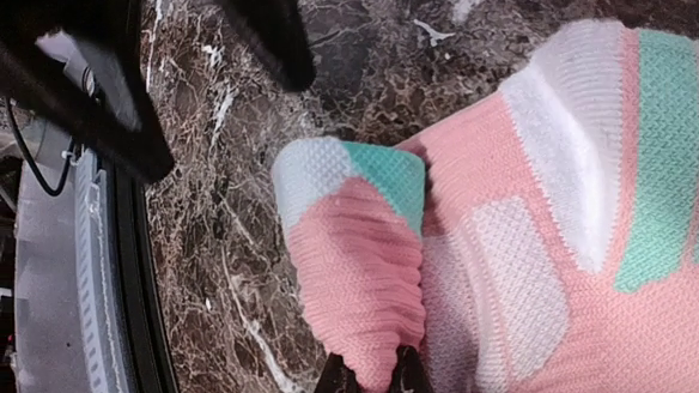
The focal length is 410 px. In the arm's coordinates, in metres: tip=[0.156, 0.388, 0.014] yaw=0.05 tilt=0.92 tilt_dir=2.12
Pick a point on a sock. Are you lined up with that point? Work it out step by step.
Sock: pixel (570, 274)
Spot straight below the gripper: (399, 359)
Gap right in the picture ≈ 0.048 m
Gap up in the picture ≈ 0.020 m
Picture right, in the arm's axes = (cos(yaw), sin(yaw)) = (cos(0.05), sin(0.05)) = (0.999, 0.050)
Picture up, in the arm's axes = (-sin(yaw), cos(yaw)) = (-0.050, 0.999)
Move = gap right × picture right + gap up × picture up = 0.048 × (0.999, 0.050) + 0.020 × (-0.050, 0.999) = (0.047, 0.022) m
Target = tip + move = (0.156, 0.388) + (0.047, 0.022) = (0.203, 0.410) m
Length of the move = √(0.047² + 0.022²) = 0.052 m
Lined up (within 0.02 m)? 0.052 ≥ 0.02, so no
